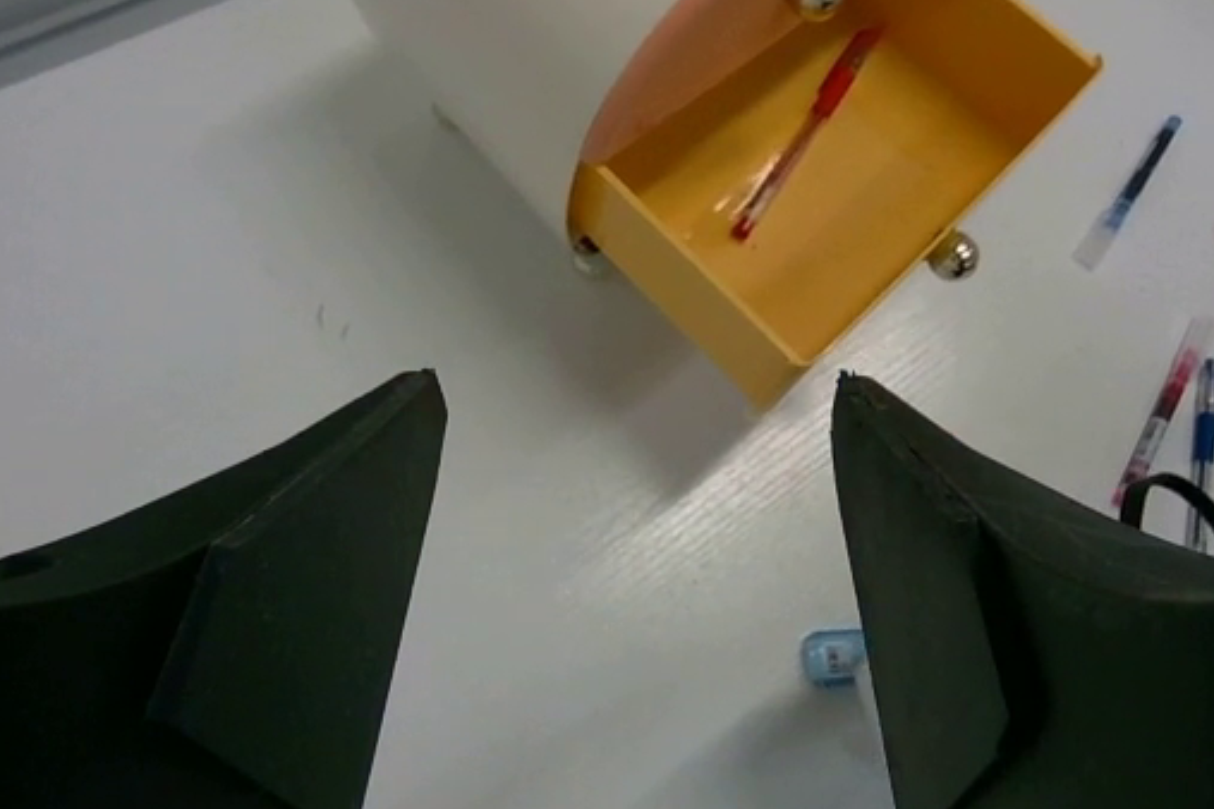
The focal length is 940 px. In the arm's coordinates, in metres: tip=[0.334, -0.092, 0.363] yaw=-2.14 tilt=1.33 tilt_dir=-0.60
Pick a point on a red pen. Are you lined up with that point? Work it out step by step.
Red pen: at (839, 80)
Spot straight below the gripper: (582, 631)
Offset right in the image ≈ 0.124 m
Offset up in the image ≈ 0.259 m
Image right, in the arm's axes = (cos(yaw), sin(yaw)) = (cos(-2.14), sin(-2.14)) = (-0.539, -0.842)
Image up, in the arm's axes = (-sin(yaw), cos(yaw)) = (0.842, -0.539)
Move = offset right × image right + offset up × image up = 0.124 × (-0.539, -0.842) + 0.259 × (0.842, -0.539) = (0.151, -0.244) m
Goal = tip + move = (0.334, -0.092) + (0.151, -0.244) = (0.485, -0.336) m
Length of the move = √(0.151² + (-0.244)²) = 0.287 m
Lined up (within 0.02 m)? 0.287 ≥ 0.02, so no
